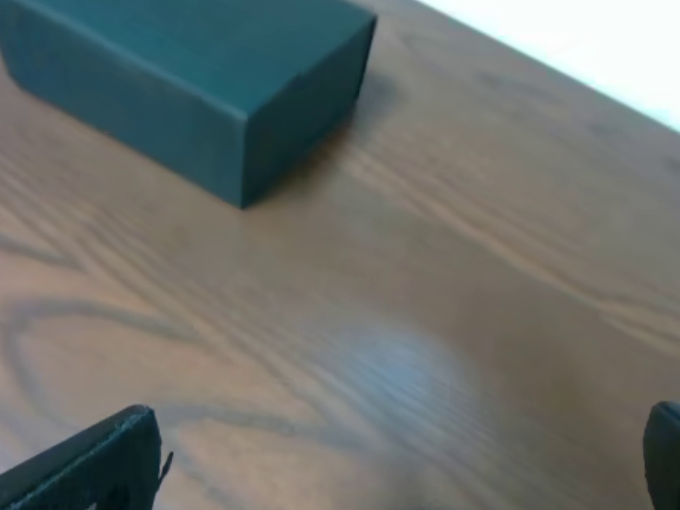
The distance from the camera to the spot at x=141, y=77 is 315 millimeters.
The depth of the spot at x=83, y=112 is 374 millimeters.
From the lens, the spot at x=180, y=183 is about 364 millimeters away.
